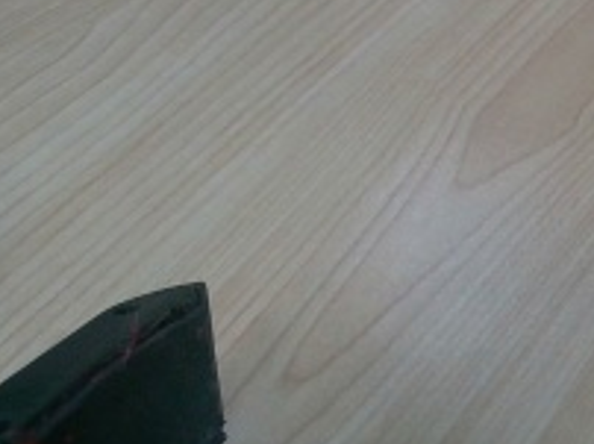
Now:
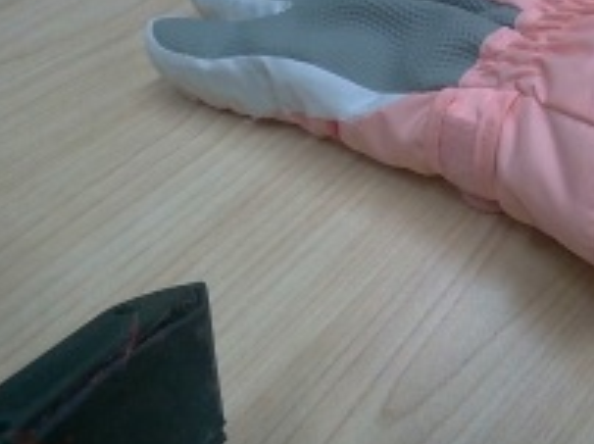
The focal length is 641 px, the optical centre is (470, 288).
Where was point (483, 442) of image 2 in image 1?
[394, 407]
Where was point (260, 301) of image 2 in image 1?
[153, 254]
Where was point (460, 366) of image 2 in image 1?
[371, 323]
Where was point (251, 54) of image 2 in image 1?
moved
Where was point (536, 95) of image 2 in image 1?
moved
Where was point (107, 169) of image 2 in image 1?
out of view
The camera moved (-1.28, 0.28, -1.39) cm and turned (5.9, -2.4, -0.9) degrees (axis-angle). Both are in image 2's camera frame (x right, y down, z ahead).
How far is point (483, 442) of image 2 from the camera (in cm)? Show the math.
In image 1: (394, 407)
Lens distortion: small
Without the rotation = (394, 407) rotated by (-5.9, 2.4, 0.9) degrees = (417, 475)
Parallax in x = 417 - 483 = -66 px
Pixels from centre = 417 - 470 = -53 px
Depth = (focal length * move right - pixels from centre * move ahead) / parallax = (641 * (-1.28) - (-53) * (-1.39)) / (-66) = (-820.48 - 73.67) / (-66) = -894.15 / (-66) = 13.5 cm
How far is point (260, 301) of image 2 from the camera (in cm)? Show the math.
In image 1: (153, 254)
Lens distortion: small
Without the rotation = (153, 254) rotated by (-5.9, 2.4, 0.9) degrees = (186, 315)
Parallax in x = 186 - 260 = -74 px
Pixels from centre = 186 - 470 = -284 px
Depth = (focal length * move right - pixels from centre * move ahead) / parallax = (641 * (-1.28) - (-284) * (-1.39)) / (-74) = (-820.48 - 394.76) / (-74) = -1215.24 / (-74) = 16.4 cm
